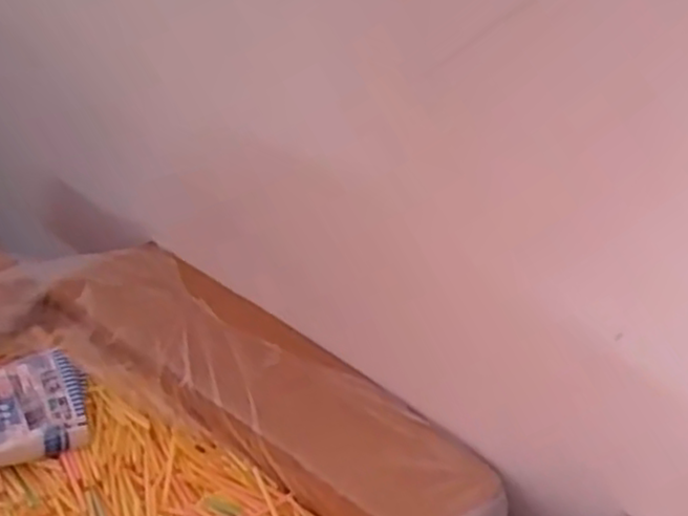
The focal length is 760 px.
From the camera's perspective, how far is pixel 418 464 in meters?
0.56

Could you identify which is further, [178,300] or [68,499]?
[178,300]

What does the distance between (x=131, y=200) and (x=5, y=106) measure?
158 mm

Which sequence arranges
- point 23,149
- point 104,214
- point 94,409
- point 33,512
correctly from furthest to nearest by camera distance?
point 104,214 > point 23,149 > point 94,409 > point 33,512

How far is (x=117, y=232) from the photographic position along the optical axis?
80.4 centimetres

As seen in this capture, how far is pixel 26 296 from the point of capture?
58.1 centimetres

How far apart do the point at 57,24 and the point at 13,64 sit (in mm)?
105

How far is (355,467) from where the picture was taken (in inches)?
21.01

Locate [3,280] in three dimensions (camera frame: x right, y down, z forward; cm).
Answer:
(-26.3, 1.7, 57.5)

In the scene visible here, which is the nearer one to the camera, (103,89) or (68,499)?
(68,499)

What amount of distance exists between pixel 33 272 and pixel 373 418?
0.29m

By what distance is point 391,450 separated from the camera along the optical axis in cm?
55.6

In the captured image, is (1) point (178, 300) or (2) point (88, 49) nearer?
(2) point (88, 49)

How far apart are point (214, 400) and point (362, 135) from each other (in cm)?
22.0

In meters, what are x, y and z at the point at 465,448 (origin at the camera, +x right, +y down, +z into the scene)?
(0.093, 0.147, 0.595)

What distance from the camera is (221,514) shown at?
0.54m

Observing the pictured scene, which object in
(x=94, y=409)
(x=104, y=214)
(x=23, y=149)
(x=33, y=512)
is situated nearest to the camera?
(x=33, y=512)

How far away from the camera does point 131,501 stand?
53.6 cm

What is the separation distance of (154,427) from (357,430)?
153 mm

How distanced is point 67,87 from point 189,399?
10.55 inches

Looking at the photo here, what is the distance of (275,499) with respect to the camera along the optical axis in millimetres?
554

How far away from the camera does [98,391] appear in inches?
22.81

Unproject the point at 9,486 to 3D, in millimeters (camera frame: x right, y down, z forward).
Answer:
(-233, 159, 519)
